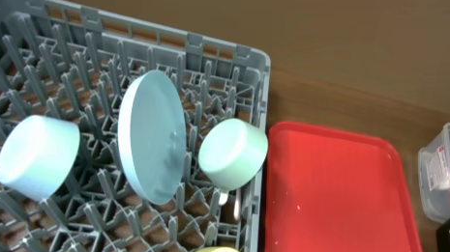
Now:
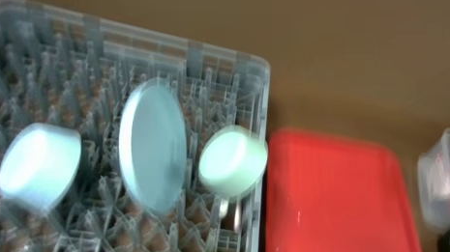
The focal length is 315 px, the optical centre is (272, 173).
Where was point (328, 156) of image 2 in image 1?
[328, 150]
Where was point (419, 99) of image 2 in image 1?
[419, 94]
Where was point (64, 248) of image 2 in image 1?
[63, 241]
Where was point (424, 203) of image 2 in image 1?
[424, 196]
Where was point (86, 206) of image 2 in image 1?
[85, 199]
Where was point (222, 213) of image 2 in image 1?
[221, 205]
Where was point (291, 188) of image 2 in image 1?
[291, 182]
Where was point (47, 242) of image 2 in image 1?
[46, 235]
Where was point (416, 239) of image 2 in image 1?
[415, 233]
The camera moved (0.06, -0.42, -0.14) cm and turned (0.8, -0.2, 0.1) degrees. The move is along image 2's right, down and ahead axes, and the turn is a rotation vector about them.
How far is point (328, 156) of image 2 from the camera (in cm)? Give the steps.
In image 1: (328, 150)
Lens distortion: small
With the camera's turn undone = (328, 150) rotated by (-0.8, 0.2, -0.1) degrees = (329, 154)
Disparity in y = 154 − 156 = -2 px, too small to triangulate
Depth ≈ 65.9 cm
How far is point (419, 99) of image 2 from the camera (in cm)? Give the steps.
In image 1: (419, 94)
Lens distortion: small
With the camera's turn undone = (419, 94) rotated by (-0.8, 0.2, -0.1) degrees = (420, 98)
Disparity in x = 420 − 419 = 1 px, too small to triangulate
Depth ≈ 78.4 cm
